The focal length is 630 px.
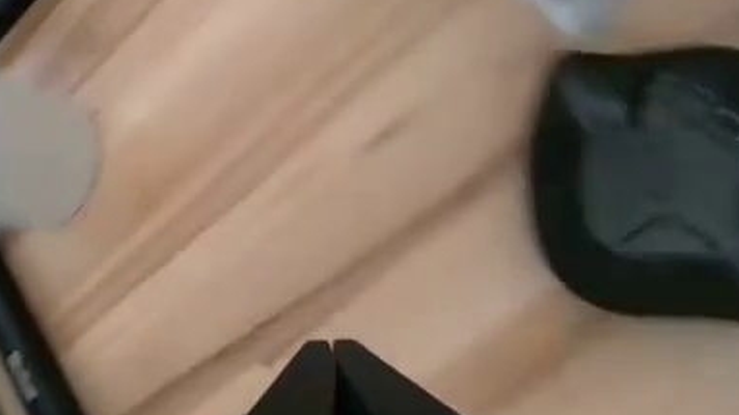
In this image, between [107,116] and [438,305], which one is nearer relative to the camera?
[438,305]

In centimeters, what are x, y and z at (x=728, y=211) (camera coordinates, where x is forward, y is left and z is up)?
(21.1, -11.0, -0.2)

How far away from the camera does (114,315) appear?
30.6 cm

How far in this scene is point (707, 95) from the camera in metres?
0.216

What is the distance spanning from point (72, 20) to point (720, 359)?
0.342m

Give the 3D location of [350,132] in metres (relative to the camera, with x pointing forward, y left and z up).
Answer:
(0.280, 0.010, 0.033)

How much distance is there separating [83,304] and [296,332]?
12.4 cm

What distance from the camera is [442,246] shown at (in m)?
0.263

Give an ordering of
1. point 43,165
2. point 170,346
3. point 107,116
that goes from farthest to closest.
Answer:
1. point 107,116
2. point 170,346
3. point 43,165

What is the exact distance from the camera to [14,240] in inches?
13.01

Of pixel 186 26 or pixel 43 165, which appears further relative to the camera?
pixel 186 26

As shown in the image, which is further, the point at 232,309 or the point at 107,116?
the point at 107,116

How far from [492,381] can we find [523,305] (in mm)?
32

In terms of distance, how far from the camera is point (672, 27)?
24.8 centimetres

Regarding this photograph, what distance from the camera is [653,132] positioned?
0.218 m

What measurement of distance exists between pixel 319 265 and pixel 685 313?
0.139 metres

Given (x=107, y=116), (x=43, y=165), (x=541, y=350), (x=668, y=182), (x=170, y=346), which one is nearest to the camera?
(x=668, y=182)

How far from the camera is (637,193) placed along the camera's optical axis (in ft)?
0.711

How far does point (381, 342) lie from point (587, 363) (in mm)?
79

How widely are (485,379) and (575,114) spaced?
0.343ft

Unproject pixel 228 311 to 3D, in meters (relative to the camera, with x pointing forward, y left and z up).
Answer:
(0.287, 0.067, -0.049)

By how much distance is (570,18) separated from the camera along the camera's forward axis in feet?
0.848

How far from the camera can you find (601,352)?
0.791ft
